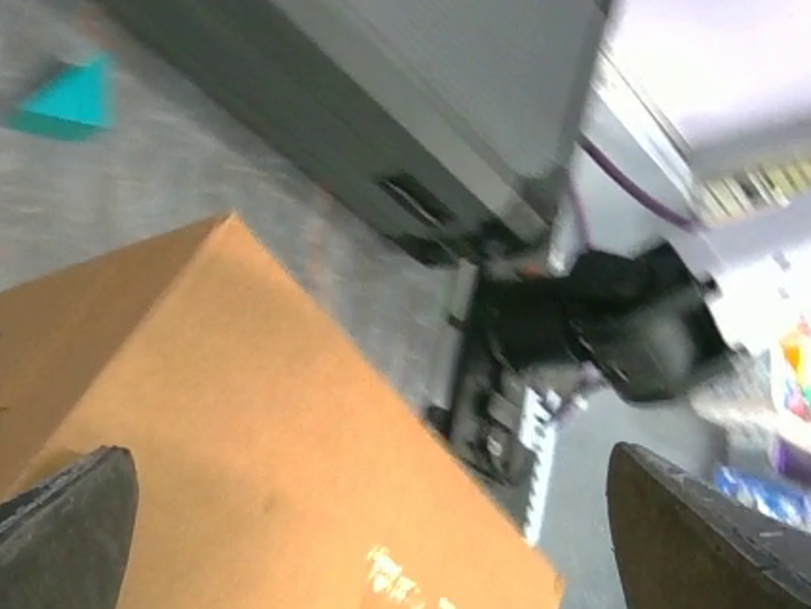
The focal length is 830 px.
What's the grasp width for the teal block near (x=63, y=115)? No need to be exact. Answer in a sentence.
From the image, the width of the teal block near (x=63, y=115) is estimated at 33 millimetres.
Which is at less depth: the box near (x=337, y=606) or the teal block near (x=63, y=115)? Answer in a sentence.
Of the box near (x=337, y=606) and the teal block near (x=63, y=115), the lower depth value goes to the box.
